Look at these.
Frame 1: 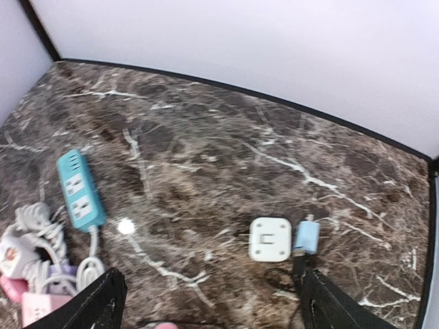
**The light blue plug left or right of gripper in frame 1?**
left

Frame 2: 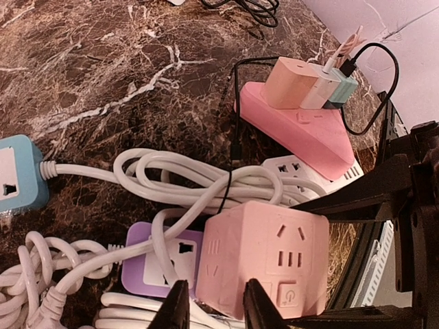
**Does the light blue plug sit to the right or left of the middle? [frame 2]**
left

